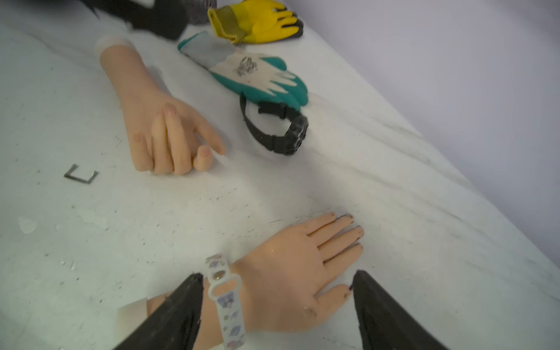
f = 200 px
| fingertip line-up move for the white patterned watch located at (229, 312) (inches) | left: 1, down: 2 |
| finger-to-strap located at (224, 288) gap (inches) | 2 |
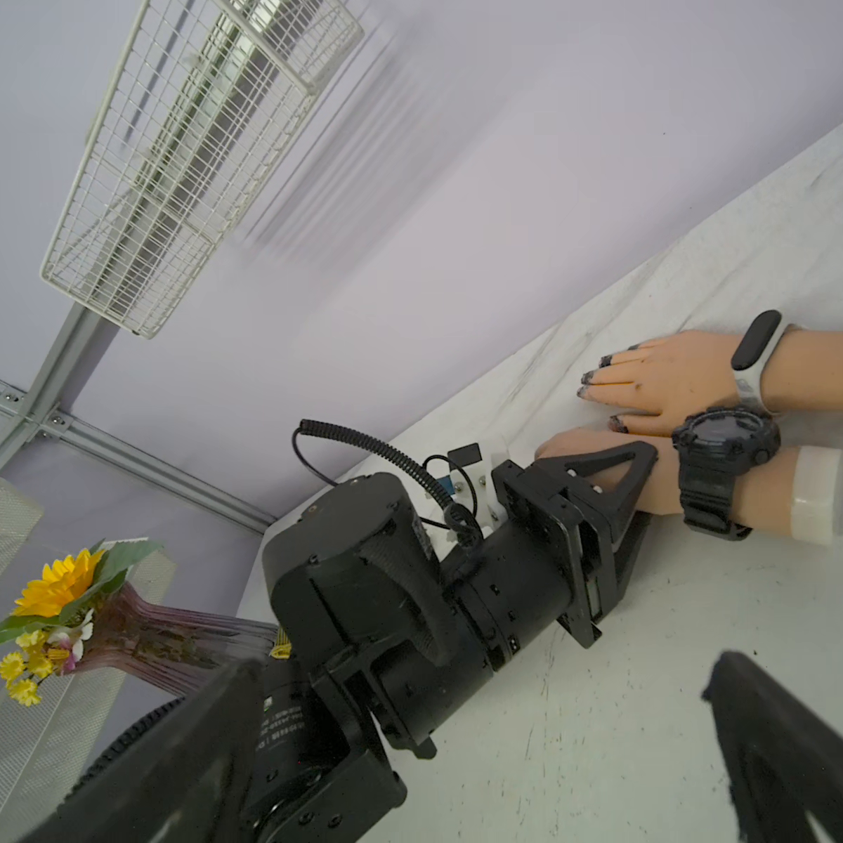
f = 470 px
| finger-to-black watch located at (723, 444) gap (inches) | 8 |
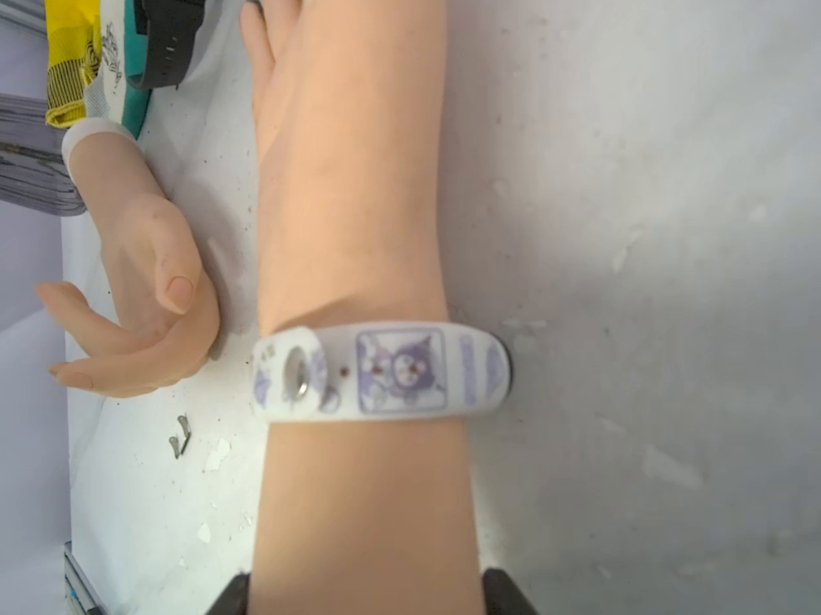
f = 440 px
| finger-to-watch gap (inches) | 2 |
